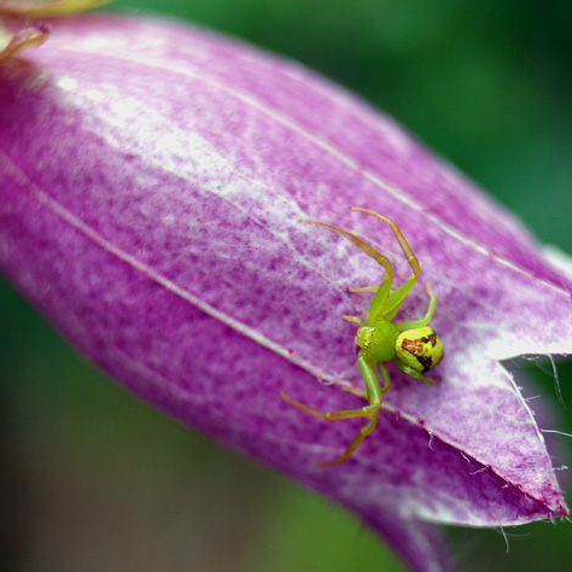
### Is the green spider at (384, 338) in excess of 7in from the lens? True or false?
False

### camera to the purple flower distance pls
Use inches. Roughly is fine. Reply in plain English.
Looking through the camera, the purple flower is about 3in away.

### camera to pixel (524, 282) distance pls
Use inches. Roughly is fine. Reply in plain English.
The camera sees pixel (524, 282) at a depth of 3in.

### Pixel (409, 406) is how far from the camera (inches)? Roughly is fine. Reply in plain English.
Seen from the camera, pixel (409, 406) lies at a depth of 3in.

### I'd like the distance from the camera to pixel (181, 269). Use inches. Roughly is fine. Reply in plain English.
The distance from the camera to pixel (181, 269) is 3in.

### I want to know how far pixel (381, 322) is from the camera. Use inches. Roughly is fine. Reply in plain English.
Pixel (381, 322) lies at roughly 3in from the camera.

